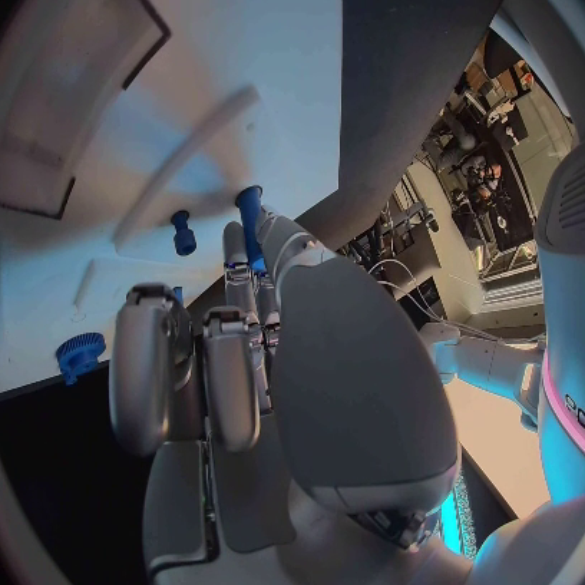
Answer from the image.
How far from the camera would you say the blue peg at (248, 217) is, in cm? Digits only.
13.3
Which of pixel (270, 103) and pixel (373, 234) is at the front, depth-wise?
pixel (270, 103)
What's the range from the camera to pixel (194, 214), in cm? Digits only.
11.5
What's the length of the vector from the blue peg at (248, 217) to pixel (194, 214), in cm? Digits only.
3.8
what depth is pixel (446, 220) at
(in cm) Digits only.
235.9
what depth is pixel (146, 184) at
(in cm) Digits only.
7.8
Which sits closer to the camera, pixel (189, 263) or pixel (237, 101), in this frame?
pixel (237, 101)
